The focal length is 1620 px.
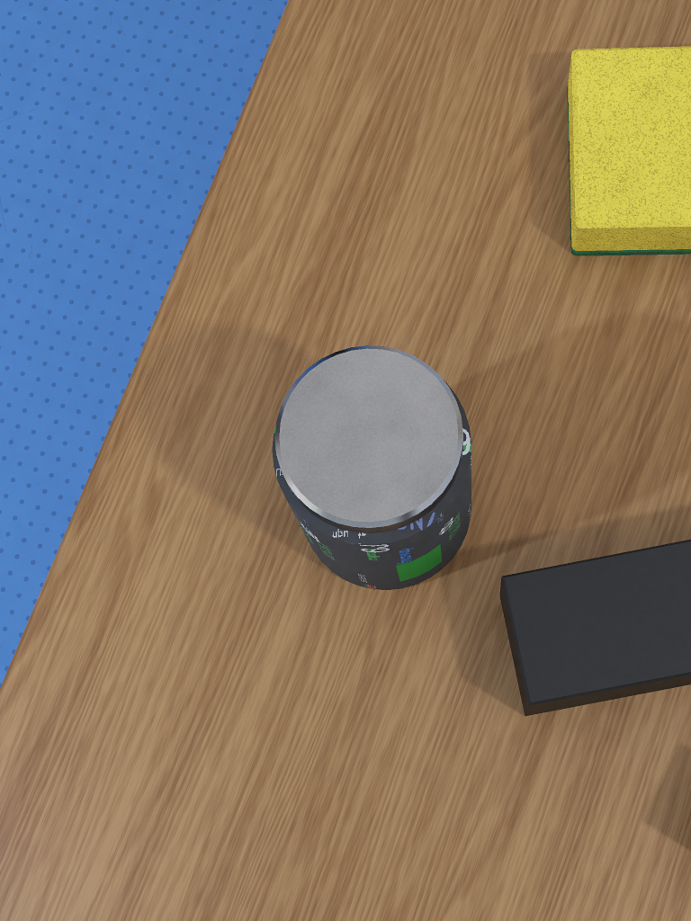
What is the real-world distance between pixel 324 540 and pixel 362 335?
159mm

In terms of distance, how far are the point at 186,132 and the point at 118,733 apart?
1.13 metres

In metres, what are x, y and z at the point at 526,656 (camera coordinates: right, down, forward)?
(0.079, 0.086, 0.707)

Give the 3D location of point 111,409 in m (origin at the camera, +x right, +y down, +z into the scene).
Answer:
(-0.249, -0.054, 1.718)

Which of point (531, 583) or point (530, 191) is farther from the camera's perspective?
point (530, 191)

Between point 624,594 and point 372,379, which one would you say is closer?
point 372,379

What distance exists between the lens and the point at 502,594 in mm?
743

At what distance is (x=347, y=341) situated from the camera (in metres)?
0.81

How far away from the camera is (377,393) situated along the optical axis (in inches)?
25.69

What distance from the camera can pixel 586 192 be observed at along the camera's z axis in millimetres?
775

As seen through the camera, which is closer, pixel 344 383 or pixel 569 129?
pixel 344 383

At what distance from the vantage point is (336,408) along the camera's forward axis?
652mm

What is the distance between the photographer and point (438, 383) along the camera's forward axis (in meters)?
0.65

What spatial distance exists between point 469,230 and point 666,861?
321 millimetres

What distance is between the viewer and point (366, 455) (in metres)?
0.65

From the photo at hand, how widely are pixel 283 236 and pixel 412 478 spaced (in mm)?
226

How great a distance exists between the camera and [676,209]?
0.77m

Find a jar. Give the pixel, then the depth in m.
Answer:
(376,466), 0.645 m
